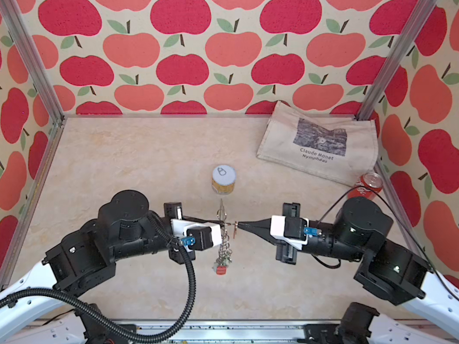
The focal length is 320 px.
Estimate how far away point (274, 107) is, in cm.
118.6
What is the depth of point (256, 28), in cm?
102.0
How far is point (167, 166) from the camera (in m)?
1.097
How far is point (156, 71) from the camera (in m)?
1.139
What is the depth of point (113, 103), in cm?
124.0
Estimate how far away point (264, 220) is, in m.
0.558
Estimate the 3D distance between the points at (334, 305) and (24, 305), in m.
0.718
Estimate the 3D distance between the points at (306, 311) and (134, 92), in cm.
89.8
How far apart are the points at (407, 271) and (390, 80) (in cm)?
82.7
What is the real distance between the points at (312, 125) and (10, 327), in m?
1.015
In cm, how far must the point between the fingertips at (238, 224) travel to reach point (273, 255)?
8.2
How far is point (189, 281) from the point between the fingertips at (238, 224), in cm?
17.2
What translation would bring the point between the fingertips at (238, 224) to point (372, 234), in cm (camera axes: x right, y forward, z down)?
17.6, -11.9, -1.5
